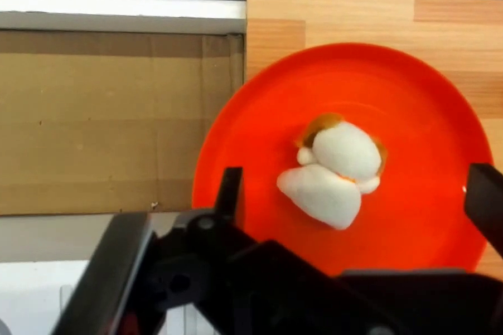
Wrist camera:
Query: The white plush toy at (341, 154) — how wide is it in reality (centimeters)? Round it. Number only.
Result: 5
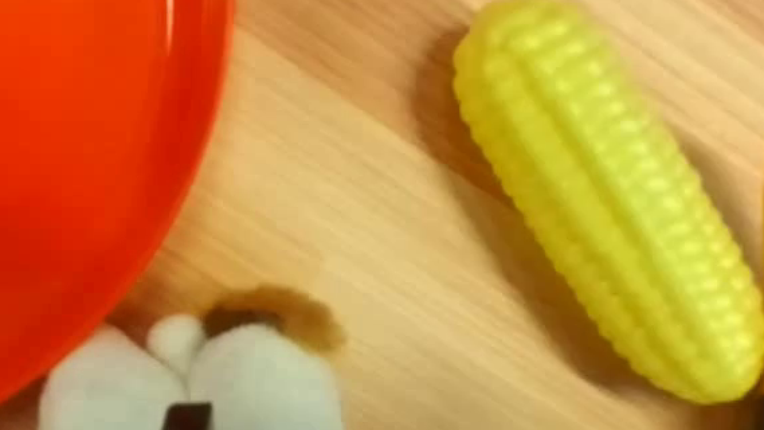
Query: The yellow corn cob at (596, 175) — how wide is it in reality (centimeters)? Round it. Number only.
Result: 3
